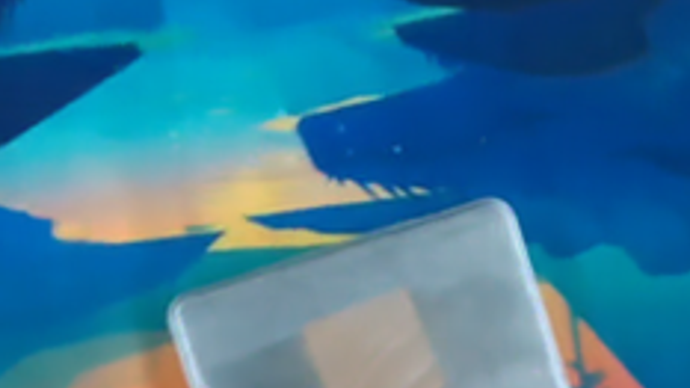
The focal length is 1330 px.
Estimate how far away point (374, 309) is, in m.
0.36
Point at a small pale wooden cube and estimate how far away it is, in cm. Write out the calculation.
Location: (365, 345)
Edges: (320, 379), (428, 338)
Size in pixels = √((428 - 320)² + (379 - 338)²) = 116 px
Real size ≈ 3.1 cm
Depth = focal length · real size / size in pixels = 1330 · 3.1 / 116 = 35.5 cm
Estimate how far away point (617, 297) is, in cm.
41.1
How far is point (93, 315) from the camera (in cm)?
39.6
